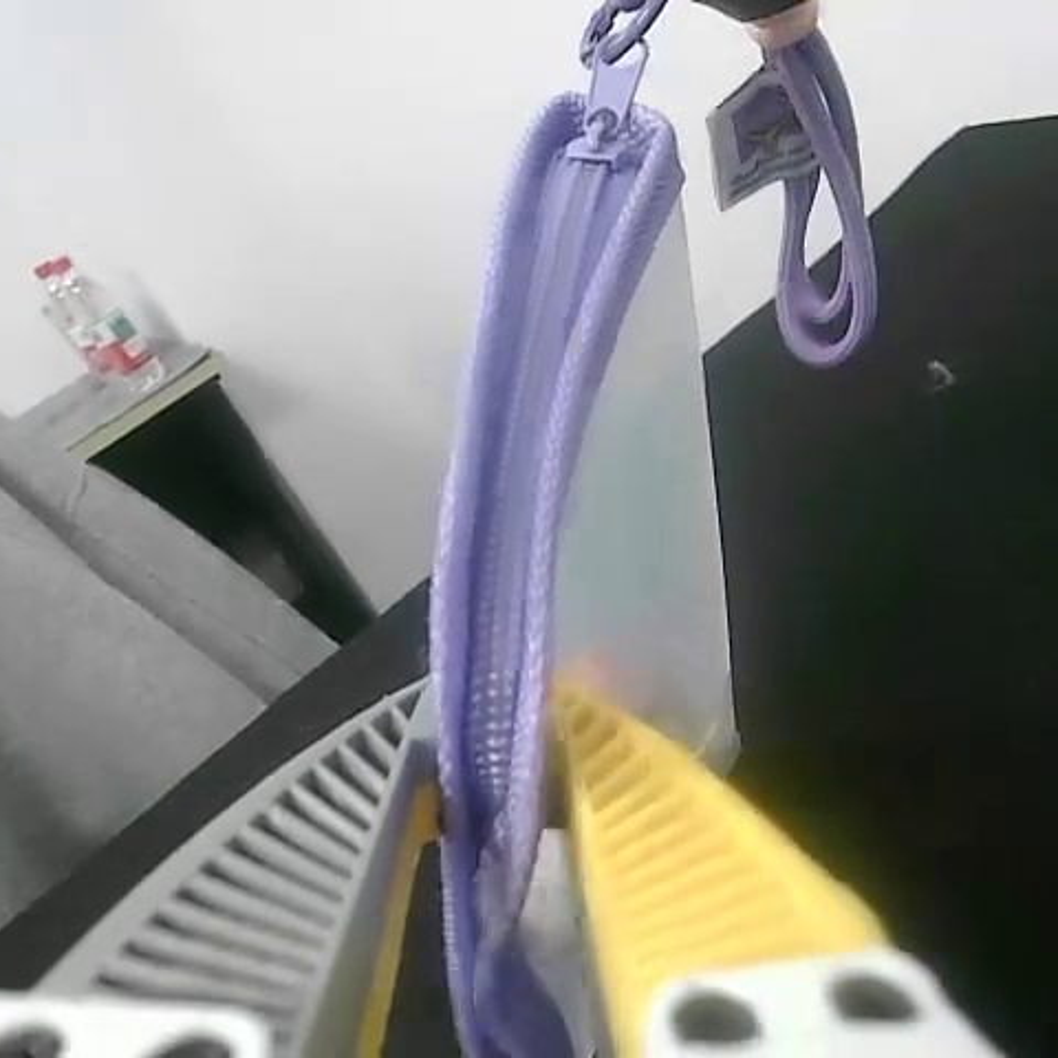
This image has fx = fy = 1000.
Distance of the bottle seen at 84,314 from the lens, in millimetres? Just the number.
1495
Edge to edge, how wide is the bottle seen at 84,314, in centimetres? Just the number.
8.5
